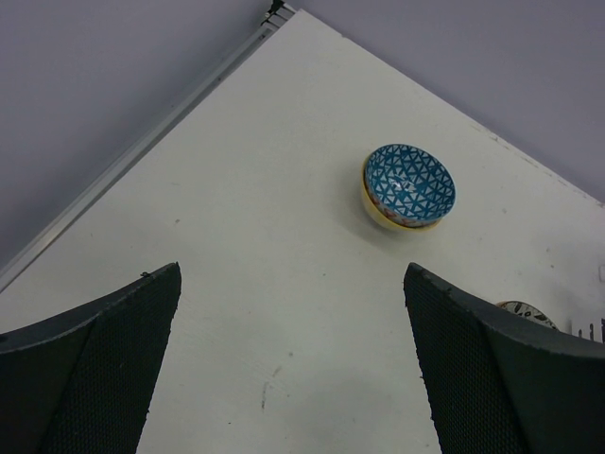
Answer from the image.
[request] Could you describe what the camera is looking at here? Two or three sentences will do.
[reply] The camera looks down at a pale, mostly empty tabletop with a few small marks on it. A bowl with a blue triangle pattern inside and a yellowish outside sits toward the upper right, and another round patterned item is partly hidden behind the right gripper finger. Two dark gripper fingers reach in from the bottom of the view, and plain greyish surfaces lie beyond the table.
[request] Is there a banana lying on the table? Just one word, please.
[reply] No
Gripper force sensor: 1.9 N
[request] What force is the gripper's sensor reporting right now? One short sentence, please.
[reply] The gripper's force sensor reads 1.9 N.
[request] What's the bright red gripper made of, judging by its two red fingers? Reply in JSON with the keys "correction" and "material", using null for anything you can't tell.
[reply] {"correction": "The gripper fingers are dark grey or black, not bright red.", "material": null}
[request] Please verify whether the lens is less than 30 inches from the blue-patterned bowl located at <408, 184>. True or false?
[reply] True
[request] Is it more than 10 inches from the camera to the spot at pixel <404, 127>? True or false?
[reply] True
